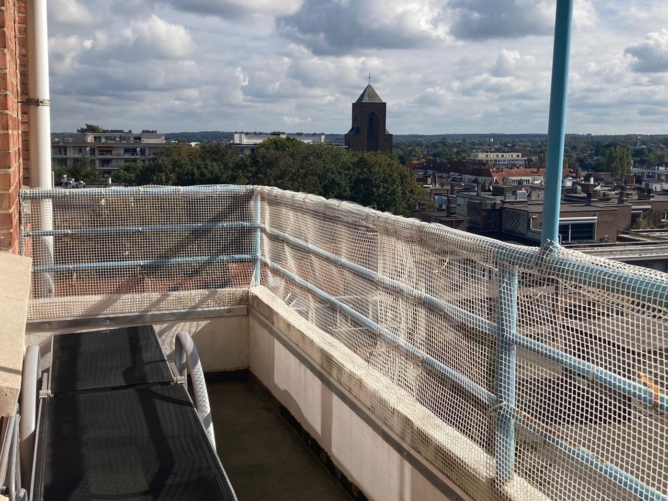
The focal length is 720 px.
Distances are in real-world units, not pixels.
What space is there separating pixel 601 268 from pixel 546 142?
0.76 metres

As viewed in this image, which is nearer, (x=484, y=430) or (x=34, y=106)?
(x=484, y=430)

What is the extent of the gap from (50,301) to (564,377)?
4606mm

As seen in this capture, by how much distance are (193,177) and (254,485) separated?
5518cm

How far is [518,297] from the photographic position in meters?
2.75

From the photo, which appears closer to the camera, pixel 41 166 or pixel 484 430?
pixel 484 430

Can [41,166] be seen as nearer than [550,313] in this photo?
No

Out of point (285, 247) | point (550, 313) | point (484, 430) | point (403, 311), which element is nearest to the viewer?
point (550, 313)

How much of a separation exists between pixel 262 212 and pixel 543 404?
3796mm

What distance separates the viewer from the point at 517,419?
280 cm

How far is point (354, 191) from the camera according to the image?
63.6 metres

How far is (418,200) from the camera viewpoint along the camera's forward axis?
6957 centimetres

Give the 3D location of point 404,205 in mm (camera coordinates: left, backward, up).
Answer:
(-6266, -63877, 3999)

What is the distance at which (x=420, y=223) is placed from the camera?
3452mm

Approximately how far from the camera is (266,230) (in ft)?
19.6

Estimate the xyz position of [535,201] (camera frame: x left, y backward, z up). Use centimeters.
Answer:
(-1481, -5333, 365)

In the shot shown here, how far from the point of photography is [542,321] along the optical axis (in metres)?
2.62

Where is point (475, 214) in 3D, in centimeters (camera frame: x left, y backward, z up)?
(-1101, -5624, 285)

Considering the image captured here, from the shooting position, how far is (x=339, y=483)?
4.36 m

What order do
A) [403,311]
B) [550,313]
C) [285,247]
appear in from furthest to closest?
[285,247], [403,311], [550,313]

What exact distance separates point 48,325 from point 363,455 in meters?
3.16

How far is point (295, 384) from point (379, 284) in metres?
1.57

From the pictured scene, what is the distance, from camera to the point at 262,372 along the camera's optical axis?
5.93 metres
